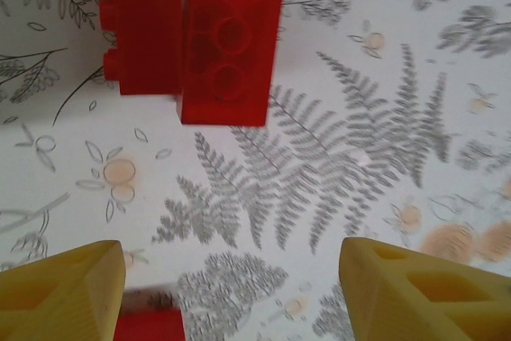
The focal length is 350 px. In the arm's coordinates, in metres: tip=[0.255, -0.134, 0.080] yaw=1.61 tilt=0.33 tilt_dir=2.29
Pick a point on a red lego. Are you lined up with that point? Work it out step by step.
Red lego: pixel (229, 21)
Going straight down, the gripper lands at: (193, 170)
Offset right in the picture ≈ 0.010 m
Offset up in the picture ≈ 0.062 m
Picture right, in the arm's axes = (cos(yaw), sin(yaw)) = (cos(1.61), sin(1.61)) = (-0.039, 0.999)
Picture up, in the arm's axes = (-sin(yaw), cos(yaw)) = (-0.999, -0.039)
Move = offset right · picture right + offset up · picture up = 0.010 · (-0.039, 0.999) + 0.062 · (-0.999, -0.039) = (-0.062, 0.008) m
Target = tip + move = (0.255, -0.134) + (-0.062, 0.008) = (0.193, -0.126) m
Length of the move = √((-0.062)² + 0.008²) = 0.063 m
Lined up (within 0.02 m)? 0.063 ≥ 0.02, so no
